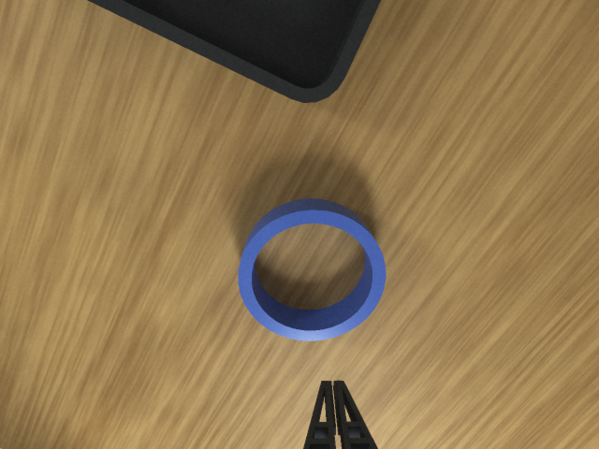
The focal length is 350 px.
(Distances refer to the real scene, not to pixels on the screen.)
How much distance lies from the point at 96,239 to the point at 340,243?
16.2cm

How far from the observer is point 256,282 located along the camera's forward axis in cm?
23.9

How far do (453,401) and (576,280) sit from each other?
0.13m

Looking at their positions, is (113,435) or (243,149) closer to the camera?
(243,149)

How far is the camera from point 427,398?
0.949 feet

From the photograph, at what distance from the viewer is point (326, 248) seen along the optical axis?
0.787 feet

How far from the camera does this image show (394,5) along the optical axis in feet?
0.63

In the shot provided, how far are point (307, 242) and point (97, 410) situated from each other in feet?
0.73

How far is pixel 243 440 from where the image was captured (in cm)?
30.0

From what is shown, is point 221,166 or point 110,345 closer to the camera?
point 221,166

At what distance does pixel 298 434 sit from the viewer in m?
0.30

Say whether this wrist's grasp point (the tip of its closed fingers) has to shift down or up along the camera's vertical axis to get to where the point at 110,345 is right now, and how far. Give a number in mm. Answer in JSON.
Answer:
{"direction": "down", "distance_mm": 31}

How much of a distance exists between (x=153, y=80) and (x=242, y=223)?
98 mm

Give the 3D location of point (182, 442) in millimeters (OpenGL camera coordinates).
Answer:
(-100, -185, -299)

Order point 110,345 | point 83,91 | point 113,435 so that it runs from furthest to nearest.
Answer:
point 113,435
point 110,345
point 83,91

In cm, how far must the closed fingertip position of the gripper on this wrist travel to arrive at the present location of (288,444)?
21.8

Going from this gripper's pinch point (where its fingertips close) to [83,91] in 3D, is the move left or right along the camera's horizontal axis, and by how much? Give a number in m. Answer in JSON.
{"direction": "left", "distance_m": 0.135}

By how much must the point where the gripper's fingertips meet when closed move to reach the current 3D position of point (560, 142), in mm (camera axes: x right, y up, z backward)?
(150, 110, -89)

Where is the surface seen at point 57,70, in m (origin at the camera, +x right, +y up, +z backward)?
(-0.135, 0.086, -0.197)

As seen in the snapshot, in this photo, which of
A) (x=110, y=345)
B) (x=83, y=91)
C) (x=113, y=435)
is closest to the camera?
(x=83, y=91)

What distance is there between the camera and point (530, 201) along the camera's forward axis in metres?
0.23

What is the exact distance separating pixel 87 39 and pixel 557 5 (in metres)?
0.26

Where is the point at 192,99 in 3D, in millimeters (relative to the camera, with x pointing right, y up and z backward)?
(-62, 72, -205)

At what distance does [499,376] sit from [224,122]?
28.5cm

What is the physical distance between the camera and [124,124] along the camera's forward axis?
0.21 metres

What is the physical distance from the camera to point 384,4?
190 millimetres

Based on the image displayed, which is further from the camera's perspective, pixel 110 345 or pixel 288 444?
pixel 288 444
